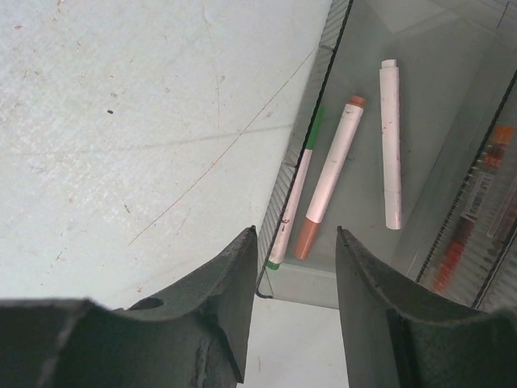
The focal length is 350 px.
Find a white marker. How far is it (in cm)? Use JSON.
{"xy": [391, 70], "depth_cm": 23.5}
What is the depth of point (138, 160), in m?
0.23
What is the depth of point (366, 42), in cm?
24.3
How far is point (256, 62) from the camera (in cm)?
23.3
